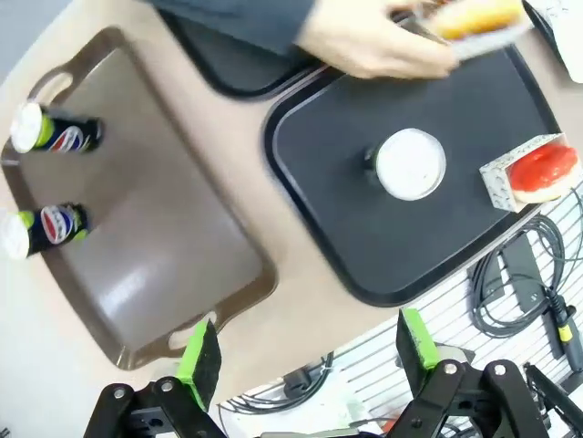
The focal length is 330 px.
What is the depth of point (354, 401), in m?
0.556
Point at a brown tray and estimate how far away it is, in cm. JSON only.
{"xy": [155, 255], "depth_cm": 38.2}
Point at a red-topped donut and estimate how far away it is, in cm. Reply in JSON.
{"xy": [539, 172], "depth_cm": 26.3}
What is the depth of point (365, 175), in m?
0.348
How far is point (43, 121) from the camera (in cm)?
24.6
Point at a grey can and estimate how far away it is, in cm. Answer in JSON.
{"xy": [411, 164], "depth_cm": 23.2}
